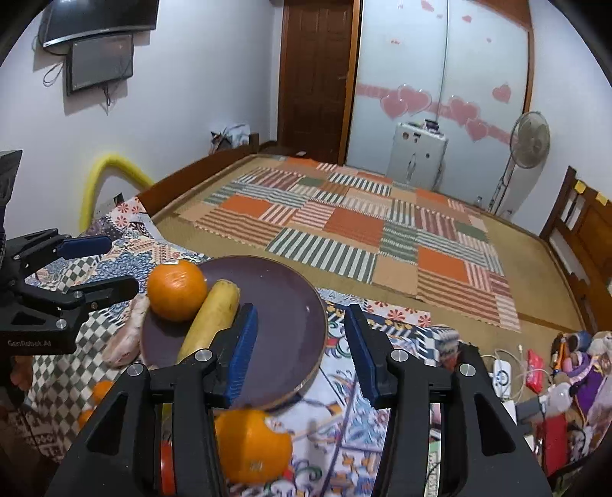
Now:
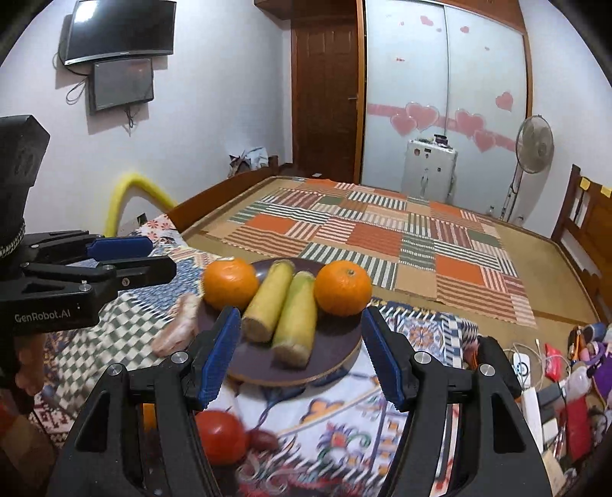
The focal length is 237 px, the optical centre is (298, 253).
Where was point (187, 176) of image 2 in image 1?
[166, 154]
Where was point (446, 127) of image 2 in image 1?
[438, 113]
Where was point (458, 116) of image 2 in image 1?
[452, 103]
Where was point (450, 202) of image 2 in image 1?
[437, 190]
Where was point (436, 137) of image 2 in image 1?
[427, 122]
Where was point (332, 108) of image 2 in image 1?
[321, 86]
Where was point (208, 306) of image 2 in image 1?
[154, 316]
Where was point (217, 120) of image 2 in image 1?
[199, 96]
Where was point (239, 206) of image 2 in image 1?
[215, 186]
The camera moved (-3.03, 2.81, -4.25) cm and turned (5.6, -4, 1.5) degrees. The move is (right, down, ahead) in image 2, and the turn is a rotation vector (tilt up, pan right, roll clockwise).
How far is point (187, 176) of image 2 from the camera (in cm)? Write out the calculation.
Match in image 1: (166, 154)
Lens distortion: too large to triangulate
Depth by eye: about 150.3 cm
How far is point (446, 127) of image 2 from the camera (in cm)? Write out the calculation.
Match in image 1: (438, 113)
Lens distortion: too large to triangulate
Depth by eye: about 145.1 cm
